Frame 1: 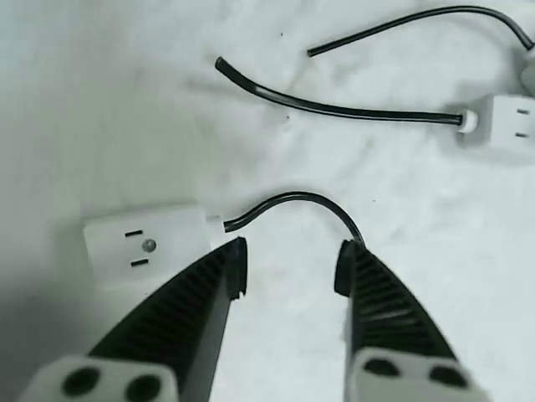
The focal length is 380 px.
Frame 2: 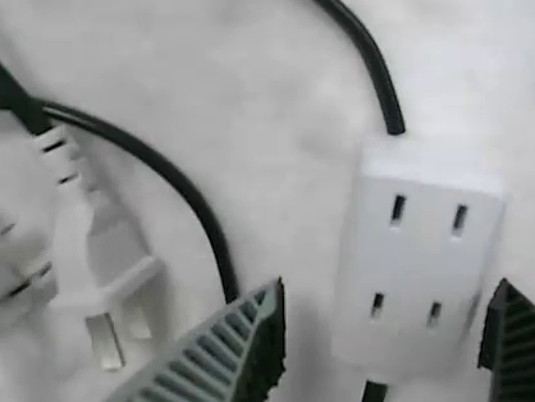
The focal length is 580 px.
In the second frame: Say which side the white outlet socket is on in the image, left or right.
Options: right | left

right

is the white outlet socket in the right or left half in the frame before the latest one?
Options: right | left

left

